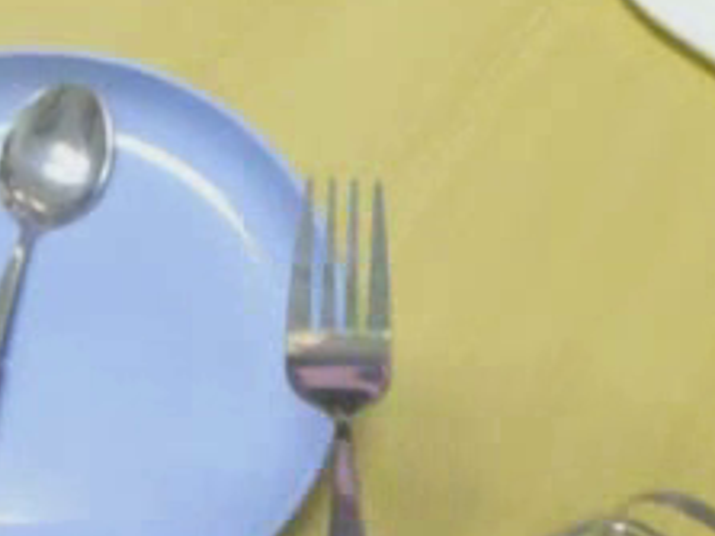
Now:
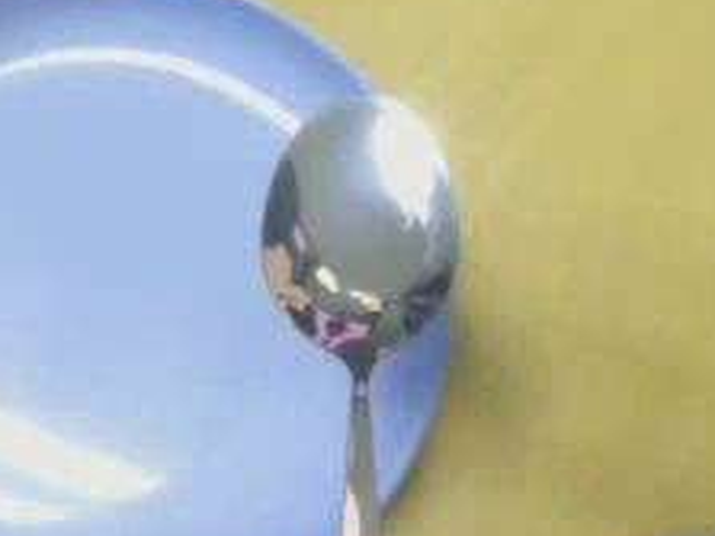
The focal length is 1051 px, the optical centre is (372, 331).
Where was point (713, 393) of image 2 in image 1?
[583, 424]
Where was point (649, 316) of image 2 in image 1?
[524, 358]
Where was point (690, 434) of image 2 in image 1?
[564, 461]
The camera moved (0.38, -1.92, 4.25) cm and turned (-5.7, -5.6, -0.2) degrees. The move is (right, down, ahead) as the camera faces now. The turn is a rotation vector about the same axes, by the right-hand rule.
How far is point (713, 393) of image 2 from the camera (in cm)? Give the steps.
Same point in image 1: (583, 424)
Lens distortion: too large to triangulate
Depth by eye ≈ 30.6 cm
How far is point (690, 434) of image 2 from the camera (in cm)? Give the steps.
Same point in image 1: (564, 461)
Lens distortion: too large to triangulate
Depth by eye ≈ 30.2 cm
